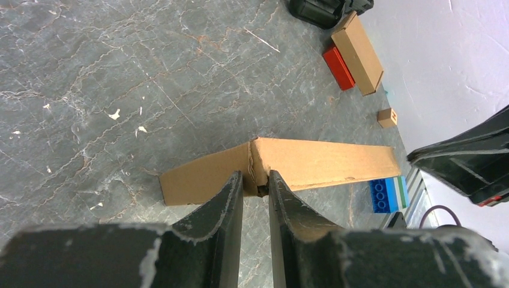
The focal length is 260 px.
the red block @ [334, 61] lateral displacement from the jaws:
0.14m right
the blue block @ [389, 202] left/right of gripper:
right
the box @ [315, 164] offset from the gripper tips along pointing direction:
0.02m
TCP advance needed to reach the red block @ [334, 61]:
0.33m
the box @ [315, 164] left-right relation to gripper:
right
